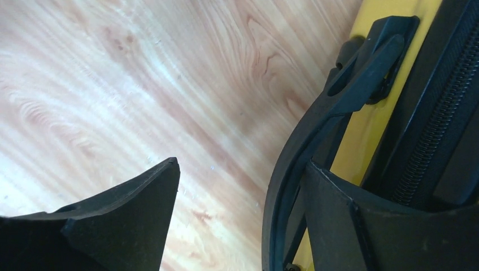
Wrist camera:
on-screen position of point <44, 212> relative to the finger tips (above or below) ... below
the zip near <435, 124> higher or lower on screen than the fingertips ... higher
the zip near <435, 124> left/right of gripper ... right
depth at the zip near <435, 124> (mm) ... 113
